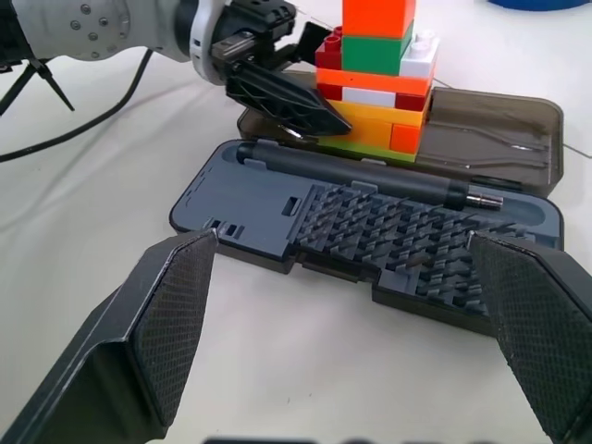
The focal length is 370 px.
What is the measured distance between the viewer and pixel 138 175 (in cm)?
27.9

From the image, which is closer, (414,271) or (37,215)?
(414,271)

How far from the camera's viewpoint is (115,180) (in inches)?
10.97

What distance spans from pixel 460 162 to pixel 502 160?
0.027 m

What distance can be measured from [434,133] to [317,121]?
89 millimetres

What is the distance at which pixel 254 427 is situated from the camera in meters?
0.165

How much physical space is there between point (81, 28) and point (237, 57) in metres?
0.099

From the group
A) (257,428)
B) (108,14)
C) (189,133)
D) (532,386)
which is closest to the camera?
(532,386)

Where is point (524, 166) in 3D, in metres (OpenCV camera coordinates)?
(0.150, -0.035, 0.233)

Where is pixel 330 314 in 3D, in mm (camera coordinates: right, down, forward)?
(21, 50, 195)

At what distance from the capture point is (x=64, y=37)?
22.6 centimetres

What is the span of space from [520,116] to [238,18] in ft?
0.680

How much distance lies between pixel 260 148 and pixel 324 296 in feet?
0.346

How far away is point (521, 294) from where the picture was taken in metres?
0.078

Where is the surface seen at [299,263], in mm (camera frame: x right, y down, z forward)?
(4, 24, 206)

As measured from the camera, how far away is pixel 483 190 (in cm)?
20.8

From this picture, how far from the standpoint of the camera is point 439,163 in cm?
24.1

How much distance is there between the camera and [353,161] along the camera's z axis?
0.229m

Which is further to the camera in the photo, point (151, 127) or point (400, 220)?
point (151, 127)

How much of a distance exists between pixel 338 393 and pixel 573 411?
121 millimetres

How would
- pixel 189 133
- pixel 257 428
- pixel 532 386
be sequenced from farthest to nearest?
1. pixel 189 133
2. pixel 257 428
3. pixel 532 386

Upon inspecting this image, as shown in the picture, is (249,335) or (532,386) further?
(249,335)

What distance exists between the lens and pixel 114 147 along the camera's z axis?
0.303m
